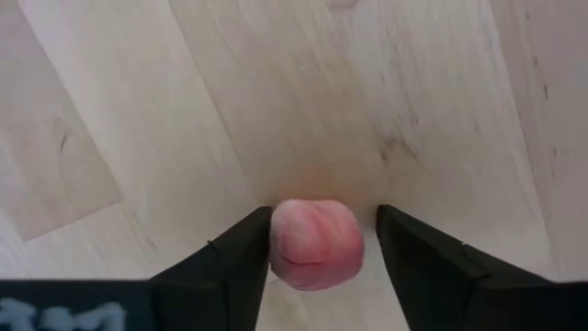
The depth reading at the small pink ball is 3.2 inches.
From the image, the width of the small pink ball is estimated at 1.0 inches.
